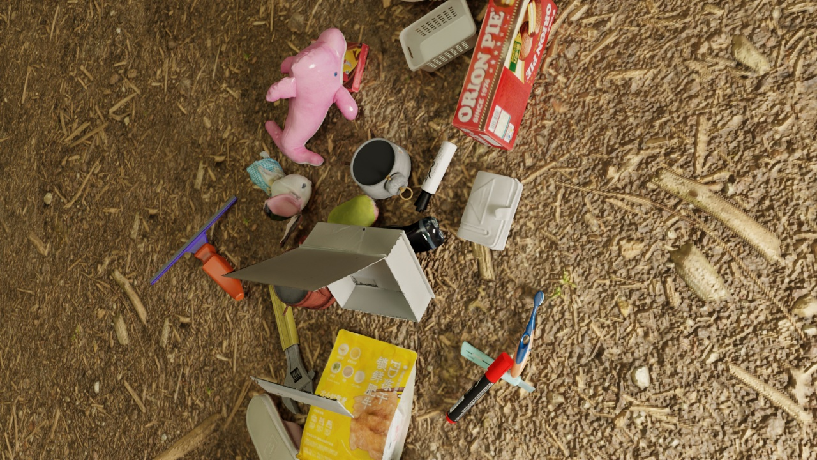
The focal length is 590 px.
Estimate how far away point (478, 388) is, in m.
0.87
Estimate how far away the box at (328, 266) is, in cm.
84.5
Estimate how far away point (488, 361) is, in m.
0.88
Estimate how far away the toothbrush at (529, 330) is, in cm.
86.5
